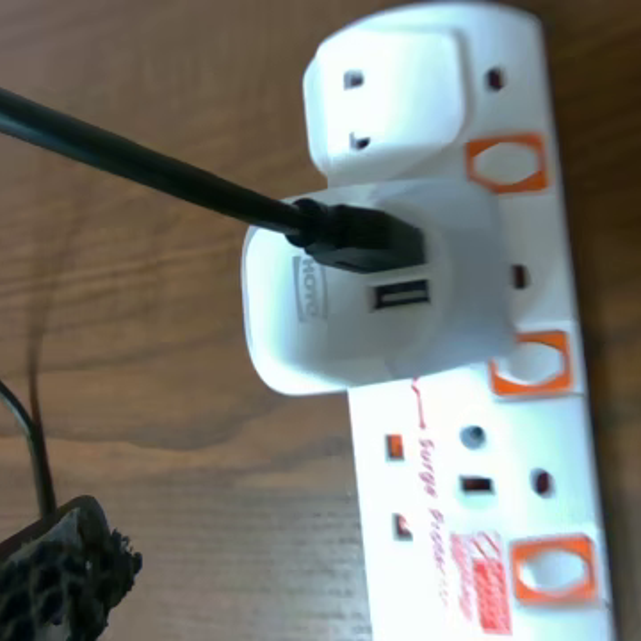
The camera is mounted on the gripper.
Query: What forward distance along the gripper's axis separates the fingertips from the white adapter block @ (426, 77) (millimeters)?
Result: 103 millimeters
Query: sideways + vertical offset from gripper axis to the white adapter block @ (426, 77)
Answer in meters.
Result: Right by 0.013 meters; up by 0.065 meters
